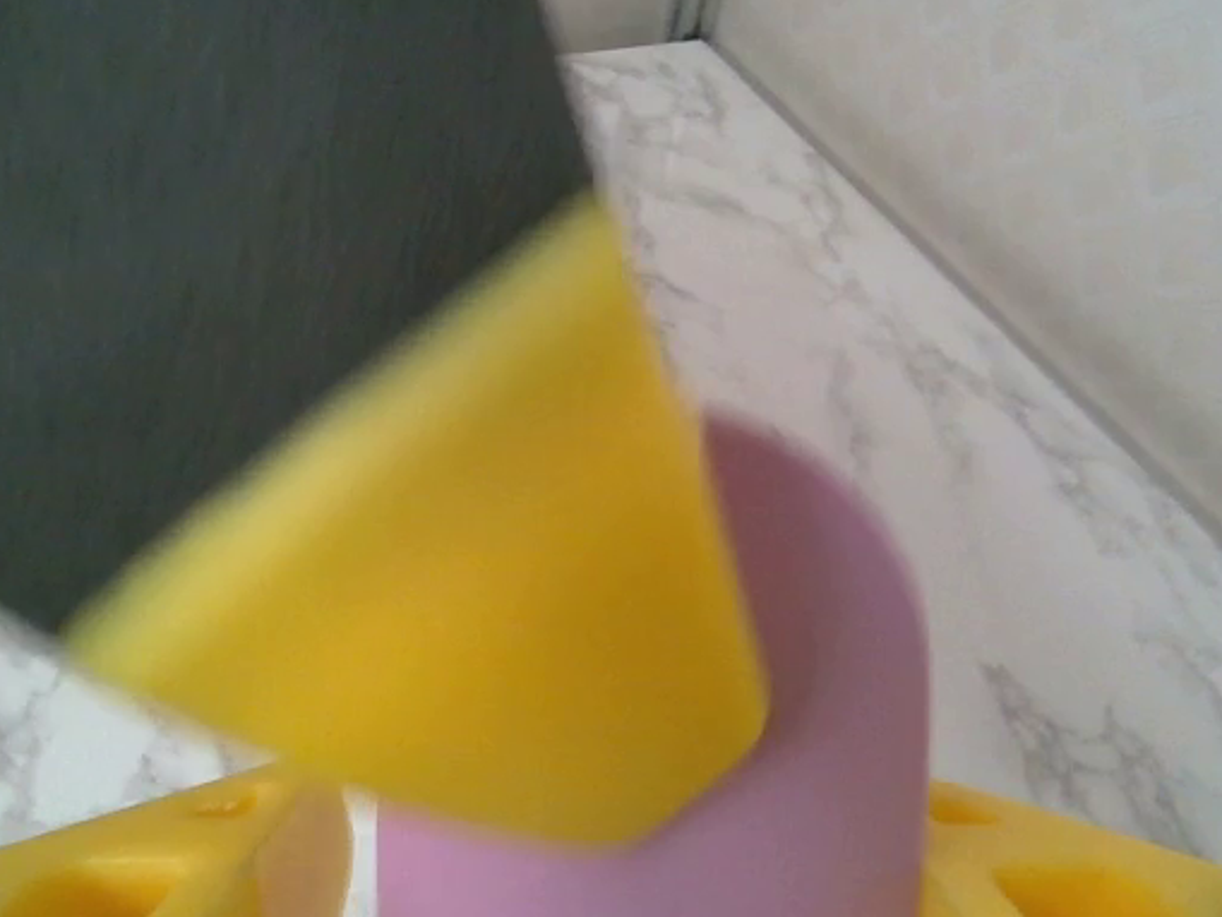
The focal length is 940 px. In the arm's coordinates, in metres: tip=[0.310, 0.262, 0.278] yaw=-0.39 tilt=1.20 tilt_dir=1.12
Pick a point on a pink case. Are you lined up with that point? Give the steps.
Pink case: pixel (771, 903)
Going straight down, the gripper lands at: (597, 793)
Gap right in the picture ≈ 0.008 m
Gap up in the picture ≈ -0.018 m
Picture right, in the arm's axes = (cos(yaw), sin(yaw)) = (cos(-0.39), sin(-0.39)) = (0.925, -0.380)
Picture up, in the arm's axes = (-sin(yaw), cos(yaw)) = (0.380, 0.925)
Move = gap right × picture right + gap up × picture up = 0.008 × (0.925, -0.380) + (-0.018) × (0.380, 0.925) = (0.001, -0.020) m
New position = tip + move = (0.310, 0.262) + (0.001, -0.020) = (0.311, 0.242) m
Distance to move = √(0.001² + (-0.020)²) = 0.02002 m
Lined up (within 0.02 m)? 0.02002 ≥ 0.02, so no
